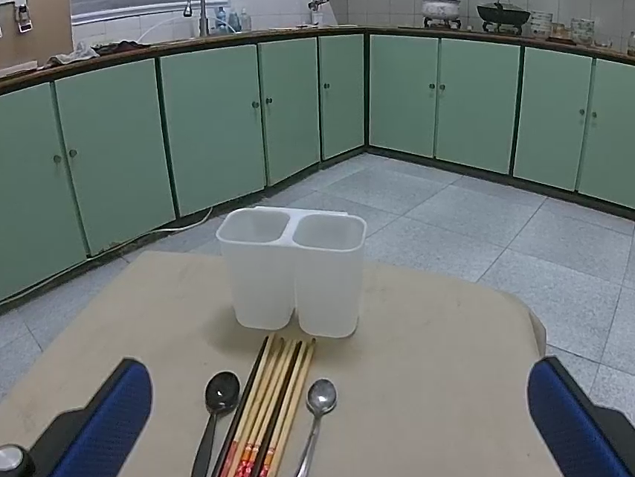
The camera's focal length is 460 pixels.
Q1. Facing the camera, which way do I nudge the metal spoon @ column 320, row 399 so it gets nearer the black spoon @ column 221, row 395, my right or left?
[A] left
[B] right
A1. B

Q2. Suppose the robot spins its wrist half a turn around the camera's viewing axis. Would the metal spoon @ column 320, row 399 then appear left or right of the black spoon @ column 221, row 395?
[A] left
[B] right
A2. A

